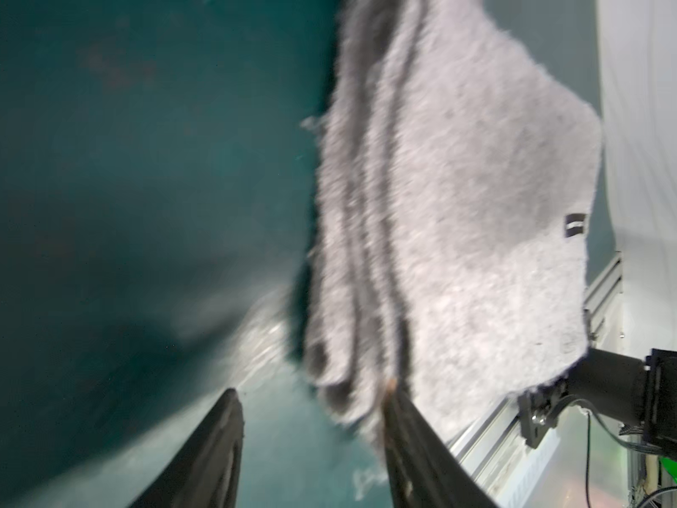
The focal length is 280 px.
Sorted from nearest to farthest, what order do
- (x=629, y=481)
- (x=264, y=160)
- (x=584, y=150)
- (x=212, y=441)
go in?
1. (x=212, y=441)
2. (x=264, y=160)
3. (x=584, y=150)
4. (x=629, y=481)

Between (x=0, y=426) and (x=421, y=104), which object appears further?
(x=421, y=104)

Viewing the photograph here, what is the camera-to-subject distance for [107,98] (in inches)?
3.61

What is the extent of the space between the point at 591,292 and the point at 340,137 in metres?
0.472

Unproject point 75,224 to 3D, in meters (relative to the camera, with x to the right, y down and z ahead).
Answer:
(-0.089, -0.009, 0.088)

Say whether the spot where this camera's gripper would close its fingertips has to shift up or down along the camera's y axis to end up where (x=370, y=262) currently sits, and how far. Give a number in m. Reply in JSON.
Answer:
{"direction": "up", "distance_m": 0.045}

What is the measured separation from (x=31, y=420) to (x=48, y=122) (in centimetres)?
9.0

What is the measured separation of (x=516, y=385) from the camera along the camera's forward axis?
219 mm

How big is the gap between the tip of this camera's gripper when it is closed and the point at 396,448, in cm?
2.7

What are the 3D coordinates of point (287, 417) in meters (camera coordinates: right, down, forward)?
(-0.026, 0.077, 0.142)

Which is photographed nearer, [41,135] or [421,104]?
[41,135]

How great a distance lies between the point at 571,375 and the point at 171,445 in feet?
1.269

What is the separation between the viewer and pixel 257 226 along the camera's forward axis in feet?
0.420

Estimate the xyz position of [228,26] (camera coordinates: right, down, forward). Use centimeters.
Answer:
(-4.7, -9.0, 11.6)

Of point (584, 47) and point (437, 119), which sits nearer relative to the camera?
point (437, 119)

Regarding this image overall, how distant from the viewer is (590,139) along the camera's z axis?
255 mm

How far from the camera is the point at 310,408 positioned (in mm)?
151

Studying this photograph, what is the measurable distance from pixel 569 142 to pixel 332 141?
0.199m

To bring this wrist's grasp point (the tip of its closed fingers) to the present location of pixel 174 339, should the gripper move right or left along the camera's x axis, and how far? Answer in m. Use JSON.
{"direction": "left", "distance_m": 0.058}

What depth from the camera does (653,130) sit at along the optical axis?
0.455m

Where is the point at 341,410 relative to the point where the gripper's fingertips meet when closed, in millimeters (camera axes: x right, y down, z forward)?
(9, 24, 46)

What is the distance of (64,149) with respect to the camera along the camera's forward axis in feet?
0.281

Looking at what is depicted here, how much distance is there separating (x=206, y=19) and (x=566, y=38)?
411mm

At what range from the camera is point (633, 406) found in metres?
0.295

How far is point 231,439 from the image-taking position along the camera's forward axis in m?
0.087

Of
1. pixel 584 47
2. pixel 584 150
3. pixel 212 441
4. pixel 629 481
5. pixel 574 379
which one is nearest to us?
pixel 212 441

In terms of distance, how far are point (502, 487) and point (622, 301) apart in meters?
0.441
